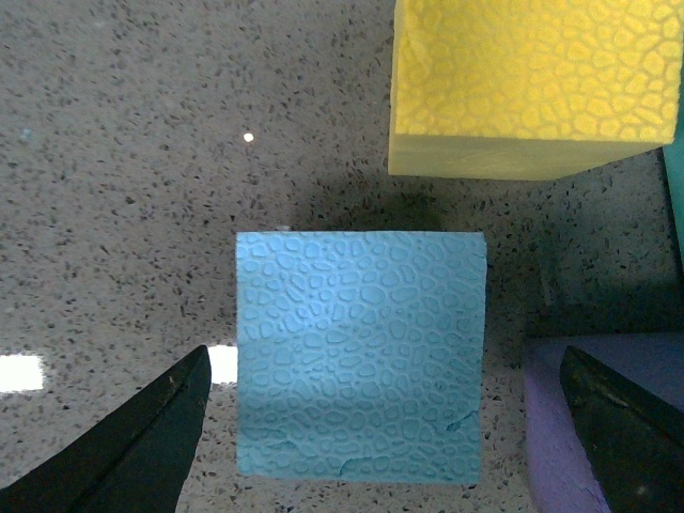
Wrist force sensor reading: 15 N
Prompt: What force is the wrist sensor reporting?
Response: The wrist sensor is reporting a force of 15 N.

Prompt: What's the camera depth reading for the yellow block seen at (534,86) in centimetres? Just the number.
Response: 8.2

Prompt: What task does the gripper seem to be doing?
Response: Picking up a block

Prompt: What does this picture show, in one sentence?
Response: A gripper's two dark fingers are open on either side of a light blue textured block, with other coloured blocks nearby on a speckled surface.

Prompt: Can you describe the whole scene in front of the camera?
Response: Several colourful blocks with a pebbled, leathery texture sit on a dark speckled surface, seen from above. A light blue one is near the middle, with a yellow one above it, a purple one at the lower right and a green one partly visible at the right edge. Two dark gripper fingers reach in from the bottom corners.

Prompt: Is the spot at (134,130) more distant from the camera than 20 cm?
Response: no

